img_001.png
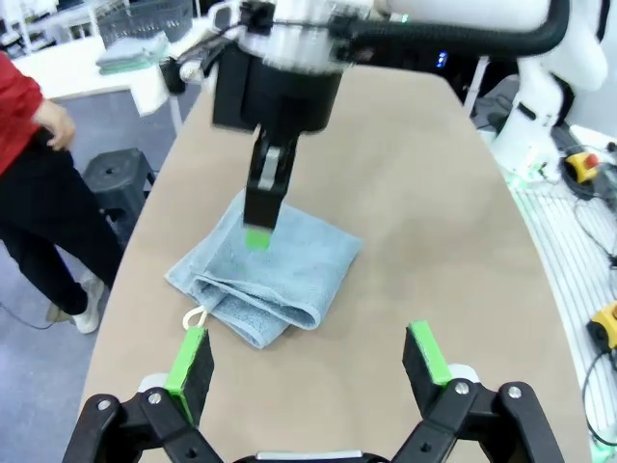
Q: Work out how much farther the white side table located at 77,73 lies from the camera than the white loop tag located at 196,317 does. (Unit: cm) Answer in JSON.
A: {"estimate_cm": 48.1}
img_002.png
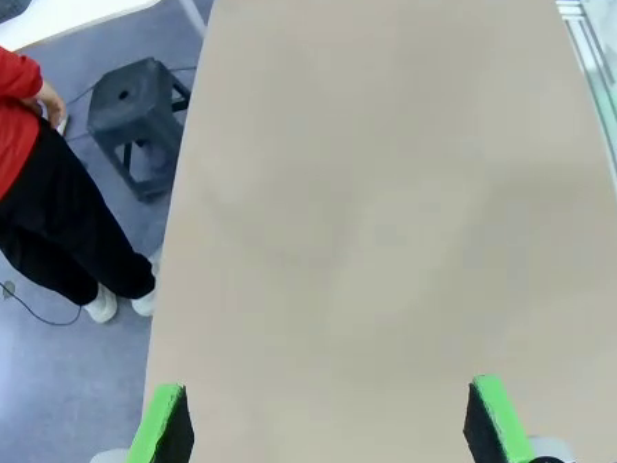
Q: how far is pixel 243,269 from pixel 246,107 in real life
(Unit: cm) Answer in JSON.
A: {"estimate_cm": 25.8}
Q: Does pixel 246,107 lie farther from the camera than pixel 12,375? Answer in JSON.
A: {"estimate": false}
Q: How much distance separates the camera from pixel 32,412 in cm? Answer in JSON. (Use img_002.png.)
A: {"estimate_cm": 160.3}
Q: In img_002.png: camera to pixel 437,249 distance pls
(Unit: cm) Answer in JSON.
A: {"estimate_cm": 57.6}
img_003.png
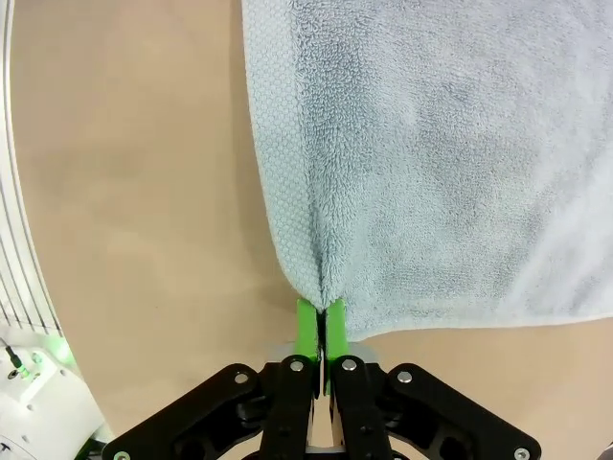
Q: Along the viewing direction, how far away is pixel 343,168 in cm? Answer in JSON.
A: {"estimate_cm": 13.2}
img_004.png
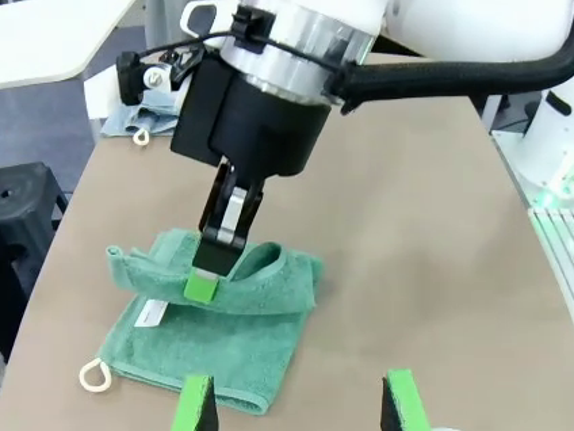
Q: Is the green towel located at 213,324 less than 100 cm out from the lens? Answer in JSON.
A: {"estimate": true}
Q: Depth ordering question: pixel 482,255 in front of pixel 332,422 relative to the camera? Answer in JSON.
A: {"estimate": false}
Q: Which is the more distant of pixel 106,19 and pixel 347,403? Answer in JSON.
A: {"estimate": "pixel 106,19"}
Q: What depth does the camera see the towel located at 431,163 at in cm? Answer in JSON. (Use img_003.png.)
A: {"estimate_cm": 13.6}
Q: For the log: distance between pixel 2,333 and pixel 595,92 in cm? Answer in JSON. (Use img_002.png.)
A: {"estimate_cm": 215.7}
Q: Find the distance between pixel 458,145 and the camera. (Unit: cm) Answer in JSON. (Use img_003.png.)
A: {"estimate_cm": 13.2}
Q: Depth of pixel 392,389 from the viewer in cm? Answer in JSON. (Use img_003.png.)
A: {"estimate_cm": 9.3}
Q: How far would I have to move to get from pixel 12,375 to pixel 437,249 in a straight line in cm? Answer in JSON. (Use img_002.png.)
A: {"estimate_cm": 181.6}
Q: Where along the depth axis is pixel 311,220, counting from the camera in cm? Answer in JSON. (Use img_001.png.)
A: {"estimate_cm": 47.1}
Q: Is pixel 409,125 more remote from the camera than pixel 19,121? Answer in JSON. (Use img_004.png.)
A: {"estimate": false}
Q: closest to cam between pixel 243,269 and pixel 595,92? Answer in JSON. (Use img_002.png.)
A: {"estimate": "pixel 243,269"}
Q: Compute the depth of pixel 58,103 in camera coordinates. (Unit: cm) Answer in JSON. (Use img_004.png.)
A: {"estimate_cm": 253.0}
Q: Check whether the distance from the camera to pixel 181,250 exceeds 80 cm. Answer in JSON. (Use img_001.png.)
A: {"estimate": false}
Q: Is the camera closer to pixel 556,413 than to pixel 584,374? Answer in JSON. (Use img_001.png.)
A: {"estimate": true}
